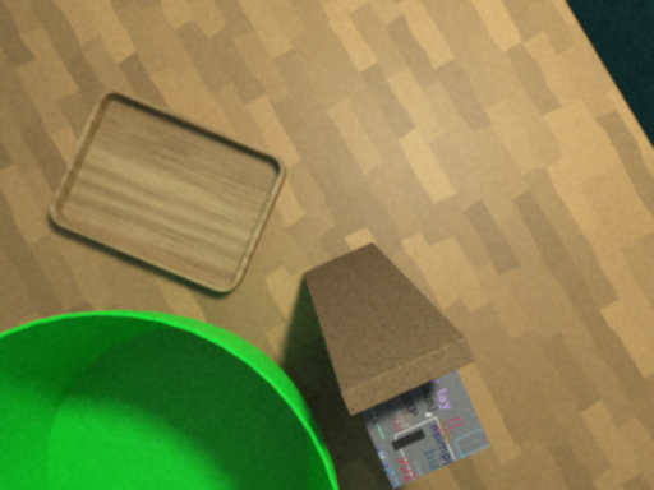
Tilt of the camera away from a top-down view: 3 degrees
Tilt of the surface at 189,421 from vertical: 90 degrees
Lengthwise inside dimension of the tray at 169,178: 13.9 centimeters
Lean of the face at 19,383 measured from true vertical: 9 degrees
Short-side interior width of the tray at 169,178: 10.1 centimeters
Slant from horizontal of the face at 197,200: 0 degrees
